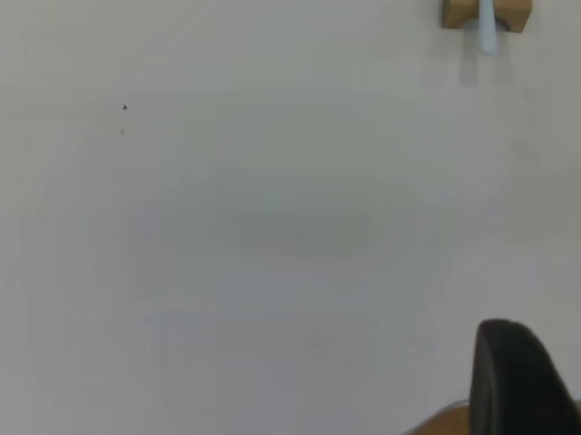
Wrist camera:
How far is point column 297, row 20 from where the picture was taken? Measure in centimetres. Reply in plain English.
Point column 297, row 20 sits 57.7 cm from the camera.
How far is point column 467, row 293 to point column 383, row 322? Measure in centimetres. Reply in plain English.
Point column 467, row 293 and point column 383, row 322 are 5.9 cm apart.
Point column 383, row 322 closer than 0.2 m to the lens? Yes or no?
No
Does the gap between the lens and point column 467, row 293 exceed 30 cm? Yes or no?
Yes
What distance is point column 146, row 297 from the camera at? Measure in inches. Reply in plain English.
In this image, the depth of point column 146, row 297 is roughly 19.2 in.
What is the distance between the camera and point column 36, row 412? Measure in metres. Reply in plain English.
Point column 36, row 412 has a depth from the camera of 0.461 m.
